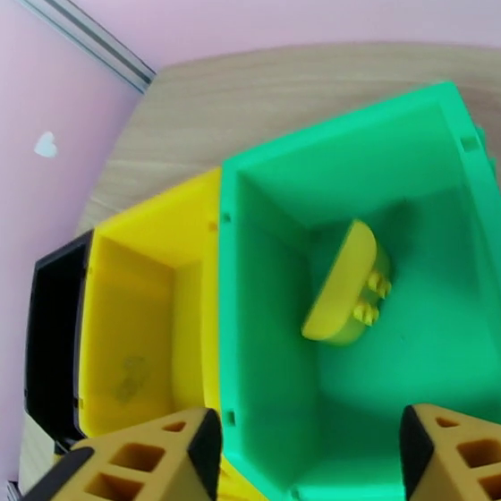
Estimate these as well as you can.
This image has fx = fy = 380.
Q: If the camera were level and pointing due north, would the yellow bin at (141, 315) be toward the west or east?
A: west
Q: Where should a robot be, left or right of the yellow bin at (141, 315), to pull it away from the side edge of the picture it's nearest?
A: right
